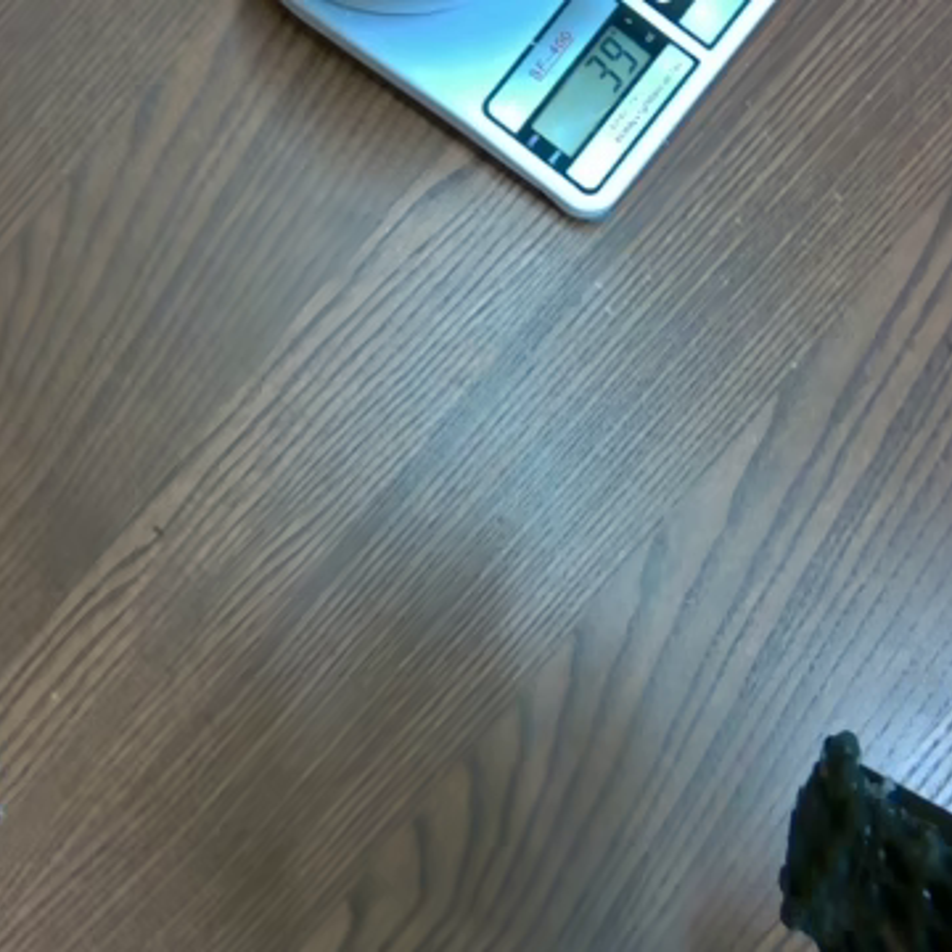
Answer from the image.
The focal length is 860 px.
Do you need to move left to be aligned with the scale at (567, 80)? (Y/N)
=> N
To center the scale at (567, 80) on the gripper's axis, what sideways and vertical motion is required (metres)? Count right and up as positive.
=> 0.066, 0.065
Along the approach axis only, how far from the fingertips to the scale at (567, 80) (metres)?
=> 0.292
